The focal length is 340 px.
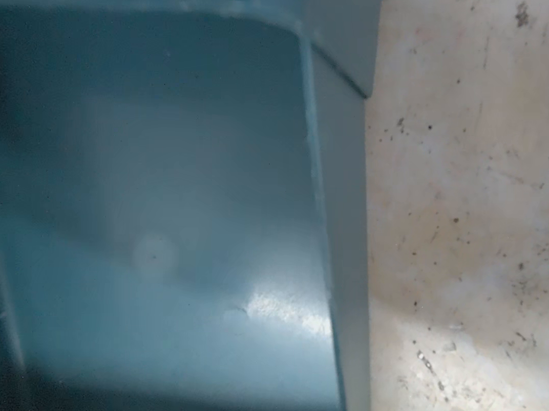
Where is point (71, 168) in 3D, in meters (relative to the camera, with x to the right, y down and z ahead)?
(-0.074, -0.012, 0.152)

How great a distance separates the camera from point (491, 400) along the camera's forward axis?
0.351ft

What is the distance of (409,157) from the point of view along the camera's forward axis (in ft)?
0.36

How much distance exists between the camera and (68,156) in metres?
0.15

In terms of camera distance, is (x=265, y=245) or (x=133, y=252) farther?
(x=133, y=252)

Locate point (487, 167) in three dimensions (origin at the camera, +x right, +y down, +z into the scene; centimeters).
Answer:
(6.8, -1.2, 9.9)

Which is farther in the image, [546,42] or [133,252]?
[133,252]

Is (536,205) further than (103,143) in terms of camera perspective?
No

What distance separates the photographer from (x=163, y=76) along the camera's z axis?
0.13 meters

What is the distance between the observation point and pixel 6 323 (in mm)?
178

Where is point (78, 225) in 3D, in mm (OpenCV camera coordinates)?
(-74, 8, 157)

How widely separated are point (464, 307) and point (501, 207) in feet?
0.12

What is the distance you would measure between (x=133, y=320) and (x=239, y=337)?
0.05 meters

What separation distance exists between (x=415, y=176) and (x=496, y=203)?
28 mm

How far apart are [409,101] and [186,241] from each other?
9.4 centimetres

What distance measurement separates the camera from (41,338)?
0.18 m

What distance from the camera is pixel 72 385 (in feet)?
0.57

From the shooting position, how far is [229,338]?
0.14m

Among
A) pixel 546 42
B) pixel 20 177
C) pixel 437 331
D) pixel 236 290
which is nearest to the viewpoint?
pixel 546 42

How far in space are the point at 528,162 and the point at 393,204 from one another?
0.146ft

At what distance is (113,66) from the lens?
0.14 meters

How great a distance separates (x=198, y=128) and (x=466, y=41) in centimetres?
9.2

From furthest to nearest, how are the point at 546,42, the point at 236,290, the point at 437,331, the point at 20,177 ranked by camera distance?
the point at 20,177
the point at 236,290
the point at 437,331
the point at 546,42
